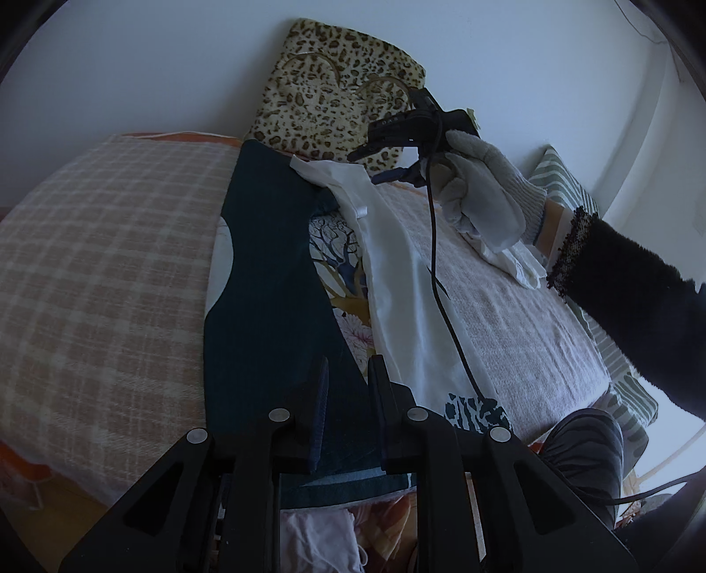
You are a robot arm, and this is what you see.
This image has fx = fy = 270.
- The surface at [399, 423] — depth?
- 76 mm
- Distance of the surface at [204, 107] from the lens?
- 488 mm
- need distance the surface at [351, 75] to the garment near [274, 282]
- 562 mm
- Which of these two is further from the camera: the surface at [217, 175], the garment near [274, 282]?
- The surface at [217, 175]
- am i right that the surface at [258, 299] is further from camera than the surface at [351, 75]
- No
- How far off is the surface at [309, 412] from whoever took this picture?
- 81 mm
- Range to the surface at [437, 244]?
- 456 mm
